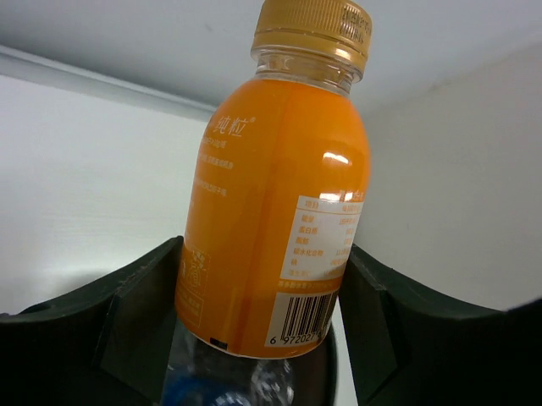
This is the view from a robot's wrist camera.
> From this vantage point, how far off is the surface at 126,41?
462 millimetres.
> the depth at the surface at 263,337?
104 millimetres.
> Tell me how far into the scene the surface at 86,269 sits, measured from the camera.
414 millimetres.
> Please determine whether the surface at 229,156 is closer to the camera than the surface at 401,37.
Yep.
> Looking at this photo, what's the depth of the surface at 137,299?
95 millimetres.
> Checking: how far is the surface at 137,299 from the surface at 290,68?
85 millimetres.
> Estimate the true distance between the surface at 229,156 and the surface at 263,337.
58 millimetres.
